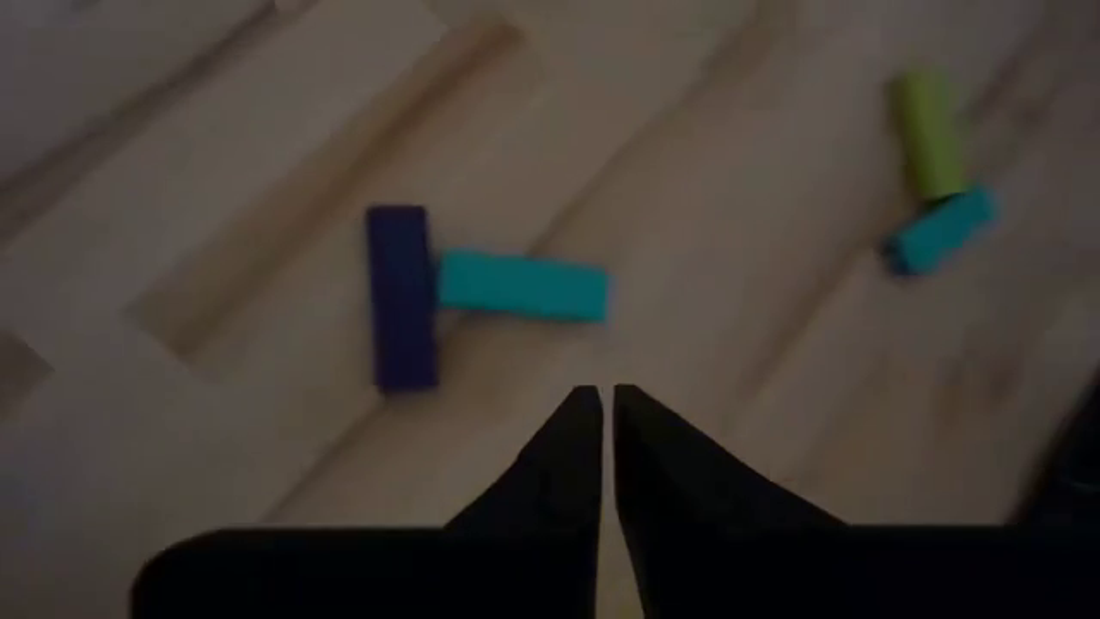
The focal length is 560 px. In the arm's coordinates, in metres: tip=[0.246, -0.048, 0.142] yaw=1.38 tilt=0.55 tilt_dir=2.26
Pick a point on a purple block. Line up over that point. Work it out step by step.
Purple block: at (399, 296)
Going straight down, the gripper lands at: (457, 378)
Error right in the picture ≈ -0.027 m
Error up in the picture ≈ 0.034 m
Picture right, in the arm's axes = (cos(yaw), sin(yaw)) = (cos(1.38), sin(1.38)) = (0.190, 0.982)
Picture up, in the arm's axes = (-sin(yaw), cos(yaw)) = (-0.982, 0.190)
Move = error right × picture right + error up × picture up = -0.027 × (0.190, 0.982) + 0.034 × (-0.982, 0.190) = (-0.039, -0.020) m
Target = tip + move = (0.246, -0.048) + (-0.039, -0.020) = (0.207, -0.068) m
Length of the move = √((-0.039)² + (-0.020)²) = 0.044 m
Lined up already (within 0.02 m)? 0.044 ≥ 0.02, so no
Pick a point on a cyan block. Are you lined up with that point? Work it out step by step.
Cyan block: at (521, 286)
Going straight down, the gripper lands at: (457, 378)
Error right in the picture ≈ 0.024 m
Error up in the picture ≈ 0.040 m
Picture right, in the arm's axes = (cos(yaw), sin(yaw)) = (cos(1.38), sin(1.38)) = (0.190, 0.982)
Picture up, in the arm's axes = (-sin(yaw), cos(yaw)) = (-0.982, 0.190)
Move = error right × picture right + error up × picture up = 0.024 × (0.190, 0.982) + 0.040 × (-0.982, 0.190) = (-0.035, 0.031) m
Target = tip + move = (0.246, -0.048) + (-0.035, 0.031) = (0.211, -0.017) m
Length of the move = √((-0.035)² + 0.031²) = 0.047 m
Lined up (within 0.02 m)? 0.047 ≥ 0.02, so no
